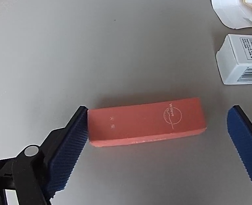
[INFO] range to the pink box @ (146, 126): 4.3 inches
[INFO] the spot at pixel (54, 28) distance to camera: 6.4 inches
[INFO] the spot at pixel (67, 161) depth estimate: 3.5 inches
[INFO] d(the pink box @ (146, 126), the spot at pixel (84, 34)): 3.7 inches
